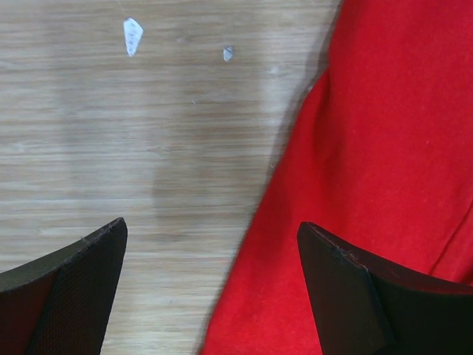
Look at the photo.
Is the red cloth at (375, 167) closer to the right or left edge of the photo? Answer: Right
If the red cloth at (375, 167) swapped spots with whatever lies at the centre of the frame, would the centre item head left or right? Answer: Right
